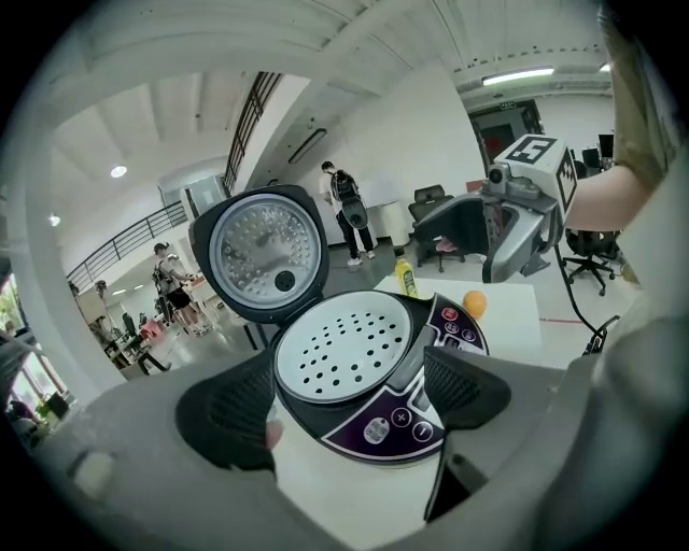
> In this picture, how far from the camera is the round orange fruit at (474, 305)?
Estimated at 0.37 metres.
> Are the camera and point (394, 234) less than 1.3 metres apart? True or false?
false
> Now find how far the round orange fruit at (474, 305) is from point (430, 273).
Roughly 1.85 metres.
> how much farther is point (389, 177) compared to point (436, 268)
That's about 0.36 metres.
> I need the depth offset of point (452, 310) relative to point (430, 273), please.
I'd say -1.86 metres.
